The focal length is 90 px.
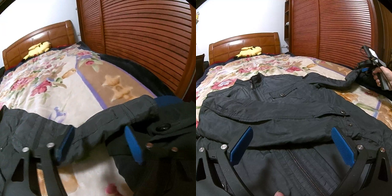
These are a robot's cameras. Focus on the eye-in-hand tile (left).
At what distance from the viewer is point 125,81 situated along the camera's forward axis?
300 millimetres

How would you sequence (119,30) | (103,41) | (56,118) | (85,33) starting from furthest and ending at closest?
(85,33) > (103,41) > (119,30) > (56,118)

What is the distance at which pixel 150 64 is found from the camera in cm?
38.4

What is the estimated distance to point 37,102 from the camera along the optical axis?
338 millimetres

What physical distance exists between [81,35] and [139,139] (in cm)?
143.6

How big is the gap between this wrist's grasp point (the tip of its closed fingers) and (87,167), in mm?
110

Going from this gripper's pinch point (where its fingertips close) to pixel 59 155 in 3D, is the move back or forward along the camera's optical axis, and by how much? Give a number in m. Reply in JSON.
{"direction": "back", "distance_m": 0.066}

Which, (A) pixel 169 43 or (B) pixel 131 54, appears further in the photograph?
(B) pixel 131 54

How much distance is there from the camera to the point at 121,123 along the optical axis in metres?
0.119

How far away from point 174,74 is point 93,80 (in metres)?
0.338

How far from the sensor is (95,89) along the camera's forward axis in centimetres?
32.2

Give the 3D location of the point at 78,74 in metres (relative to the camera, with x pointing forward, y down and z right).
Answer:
(0.415, -0.107, -0.088)

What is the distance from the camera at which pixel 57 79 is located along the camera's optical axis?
0.448 meters

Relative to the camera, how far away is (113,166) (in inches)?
5.87

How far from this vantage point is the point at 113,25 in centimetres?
50.3

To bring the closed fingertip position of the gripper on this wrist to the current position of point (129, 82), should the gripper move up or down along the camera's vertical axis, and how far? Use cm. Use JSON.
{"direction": "up", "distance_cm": 9.4}

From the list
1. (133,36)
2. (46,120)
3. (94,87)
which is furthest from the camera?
(133,36)

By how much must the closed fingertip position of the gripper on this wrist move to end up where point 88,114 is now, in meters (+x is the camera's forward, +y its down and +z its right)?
(0.132, 0.004, -0.031)

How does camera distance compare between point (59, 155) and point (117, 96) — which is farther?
point (117, 96)

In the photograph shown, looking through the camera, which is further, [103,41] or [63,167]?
[103,41]

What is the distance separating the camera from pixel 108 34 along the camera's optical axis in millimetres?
607

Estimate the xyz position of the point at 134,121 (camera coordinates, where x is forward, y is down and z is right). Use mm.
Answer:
(117, 31, 49)

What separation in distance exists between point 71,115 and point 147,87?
254 millimetres

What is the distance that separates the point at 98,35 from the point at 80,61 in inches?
19.66

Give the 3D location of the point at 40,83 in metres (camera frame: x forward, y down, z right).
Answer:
(0.459, -0.085, -0.329)

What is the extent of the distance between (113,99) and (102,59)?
26.1cm

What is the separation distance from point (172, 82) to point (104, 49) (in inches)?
24.47
